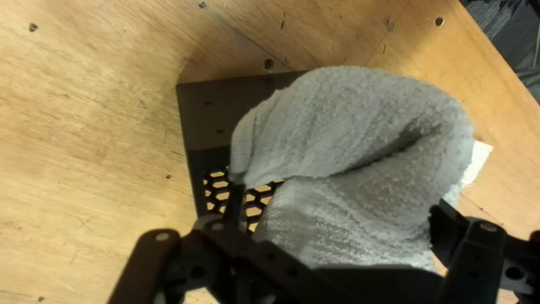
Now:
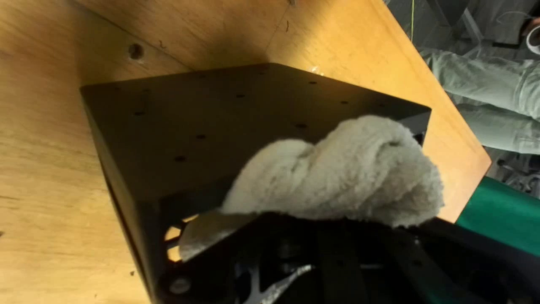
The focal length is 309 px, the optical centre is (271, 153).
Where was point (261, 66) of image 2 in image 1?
hidden
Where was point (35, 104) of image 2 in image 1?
hidden
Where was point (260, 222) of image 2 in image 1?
on the gripper
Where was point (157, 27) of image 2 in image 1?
[285, 48]
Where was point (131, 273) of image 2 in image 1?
hidden
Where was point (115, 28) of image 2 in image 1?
[258, 48]
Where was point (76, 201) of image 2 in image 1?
hidden
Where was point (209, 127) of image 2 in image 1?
hidden
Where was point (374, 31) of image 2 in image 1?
[468, 54]
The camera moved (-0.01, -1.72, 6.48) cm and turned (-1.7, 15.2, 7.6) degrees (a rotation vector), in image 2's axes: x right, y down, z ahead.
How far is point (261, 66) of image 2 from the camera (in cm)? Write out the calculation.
Match in image 1: hidden, so can't triangulate
Depth by eye ≈ 23.3 cm
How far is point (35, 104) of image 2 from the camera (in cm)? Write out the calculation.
Match in image 1: hidden, so can't triangulate
Depth by eye ≈ 16.9 cm
